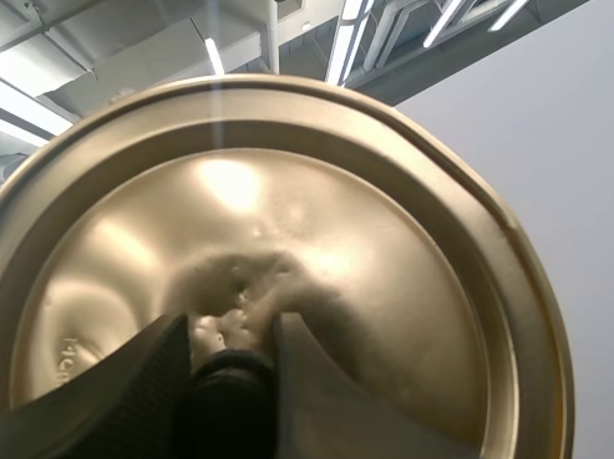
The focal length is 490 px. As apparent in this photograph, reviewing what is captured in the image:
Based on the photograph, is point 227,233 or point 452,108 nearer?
point 227,233

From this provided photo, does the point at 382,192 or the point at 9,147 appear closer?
the point at 382,192

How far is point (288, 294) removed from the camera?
0.462 ft

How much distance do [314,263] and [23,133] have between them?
1.637 ft

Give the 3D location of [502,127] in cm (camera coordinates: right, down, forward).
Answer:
(13.1, -6.9, 32.8)

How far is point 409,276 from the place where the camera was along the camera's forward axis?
0.142 m

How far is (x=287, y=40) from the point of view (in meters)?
0.551

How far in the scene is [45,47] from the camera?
464mm

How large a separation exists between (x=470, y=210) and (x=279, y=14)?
478 millimetres

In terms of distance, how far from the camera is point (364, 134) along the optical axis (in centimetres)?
13.6

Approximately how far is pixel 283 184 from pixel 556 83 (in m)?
0.264

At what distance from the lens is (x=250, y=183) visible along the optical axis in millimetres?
142

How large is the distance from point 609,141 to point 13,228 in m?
0.343

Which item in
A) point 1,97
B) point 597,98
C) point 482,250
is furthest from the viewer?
point 1,97

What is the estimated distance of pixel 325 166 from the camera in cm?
14.3

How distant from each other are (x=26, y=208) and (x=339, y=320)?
0.308 feet

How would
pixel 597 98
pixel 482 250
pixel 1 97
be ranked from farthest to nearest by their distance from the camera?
pixel 1 97 > pixel 597 98 > pixel 482 250

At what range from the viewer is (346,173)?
143mm

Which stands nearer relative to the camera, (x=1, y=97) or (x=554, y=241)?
(x=554, y=241)

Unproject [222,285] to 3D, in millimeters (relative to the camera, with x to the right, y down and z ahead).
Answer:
(-25, 16, 140)

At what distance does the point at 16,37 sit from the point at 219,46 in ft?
0.678

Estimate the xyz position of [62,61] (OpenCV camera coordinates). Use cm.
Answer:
(-25.4, -17.5, 48.4)

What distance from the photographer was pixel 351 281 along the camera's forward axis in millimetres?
141
